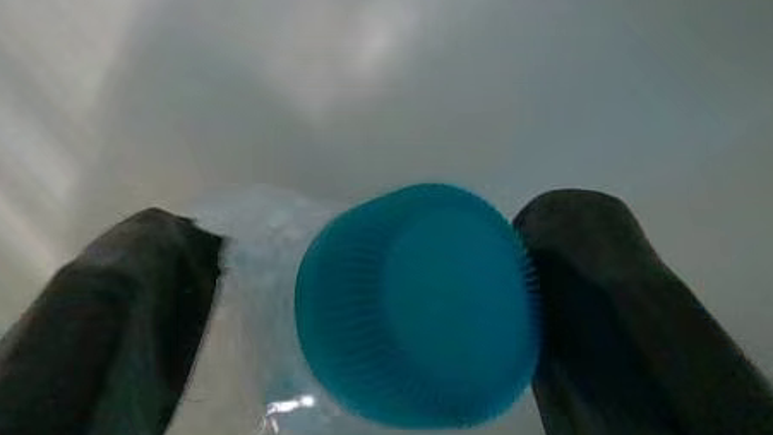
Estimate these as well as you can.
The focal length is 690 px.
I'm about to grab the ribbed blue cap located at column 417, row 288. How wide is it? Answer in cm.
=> About 2.8cm.
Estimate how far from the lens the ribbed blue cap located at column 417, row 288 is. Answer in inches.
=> About 3.1in.
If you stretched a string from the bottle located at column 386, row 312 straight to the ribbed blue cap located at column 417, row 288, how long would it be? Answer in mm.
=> About 5mm.
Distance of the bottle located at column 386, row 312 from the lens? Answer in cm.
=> About 7.7cm.
